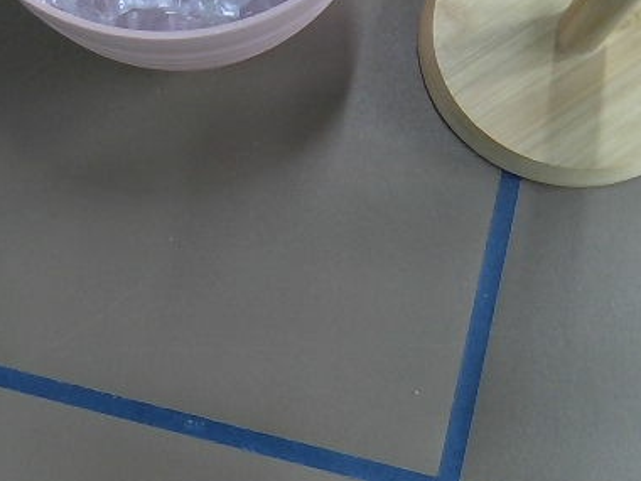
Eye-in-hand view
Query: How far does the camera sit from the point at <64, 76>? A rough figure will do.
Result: Roughly 16 in.
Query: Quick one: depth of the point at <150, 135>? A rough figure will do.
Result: Roughly 15 in.
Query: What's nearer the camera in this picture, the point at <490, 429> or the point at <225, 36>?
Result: The point at <225, 36>.
